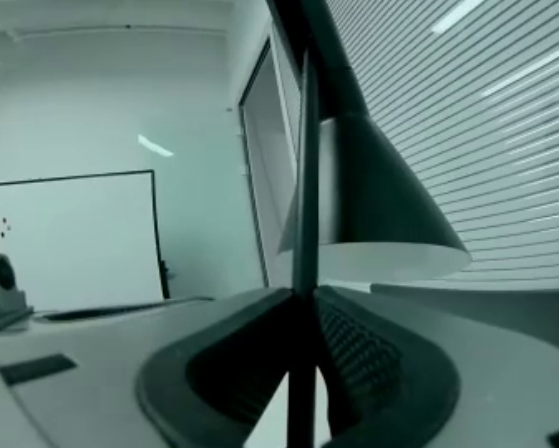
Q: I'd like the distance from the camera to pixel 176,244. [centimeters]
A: 183.7 centimeters
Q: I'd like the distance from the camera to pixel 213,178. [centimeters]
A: 194.5 centimeters
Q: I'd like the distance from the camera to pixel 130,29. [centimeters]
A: 187.9 centimeters
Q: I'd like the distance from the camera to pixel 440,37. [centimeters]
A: 38.5 centimeters
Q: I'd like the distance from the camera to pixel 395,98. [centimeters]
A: 55.0 centimeters
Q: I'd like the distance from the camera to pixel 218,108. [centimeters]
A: 201.6 centimeters
